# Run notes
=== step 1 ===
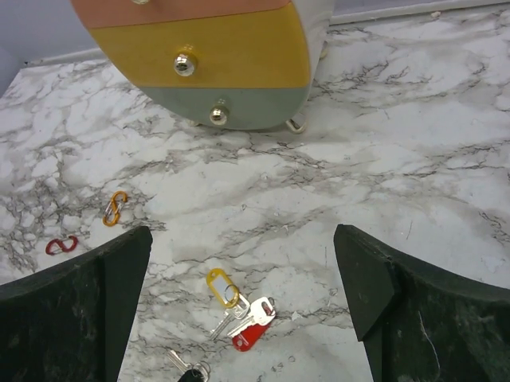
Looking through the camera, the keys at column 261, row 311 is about 12.1 inches away.
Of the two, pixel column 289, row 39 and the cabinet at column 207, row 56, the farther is the cabinet at column 207, row 56.
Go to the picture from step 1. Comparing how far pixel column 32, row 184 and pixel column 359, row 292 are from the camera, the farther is pixel column 32, row 184.
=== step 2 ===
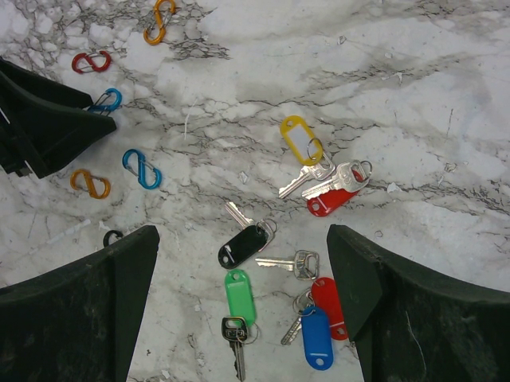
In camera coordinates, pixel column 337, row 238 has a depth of 5.3 inches.
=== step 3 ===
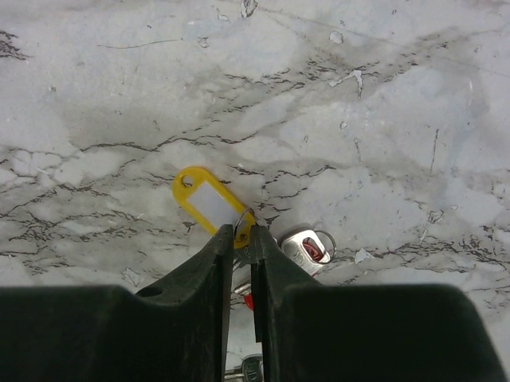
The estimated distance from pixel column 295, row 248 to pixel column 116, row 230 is 3.6 inches.
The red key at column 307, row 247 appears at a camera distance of 6.4 inches.
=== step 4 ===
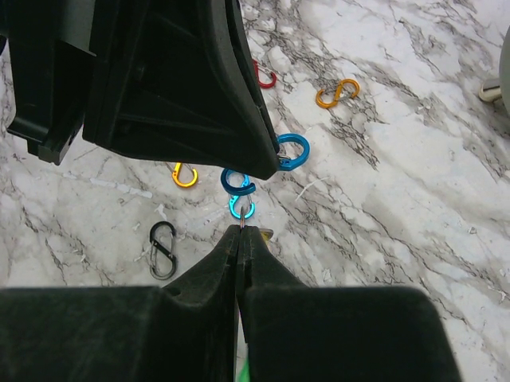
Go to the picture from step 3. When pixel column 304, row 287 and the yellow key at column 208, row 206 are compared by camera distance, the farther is the yellow key at column 208, row 206.
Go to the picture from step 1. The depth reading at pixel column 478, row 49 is 14.2 inches.
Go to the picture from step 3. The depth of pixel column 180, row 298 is 2.6 inches.
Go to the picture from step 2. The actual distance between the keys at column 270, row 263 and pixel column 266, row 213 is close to 1.7 inches.
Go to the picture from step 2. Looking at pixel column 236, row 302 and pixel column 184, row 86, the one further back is pixel column 184, row 86.
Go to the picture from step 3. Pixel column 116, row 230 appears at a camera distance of 6.3 inches.
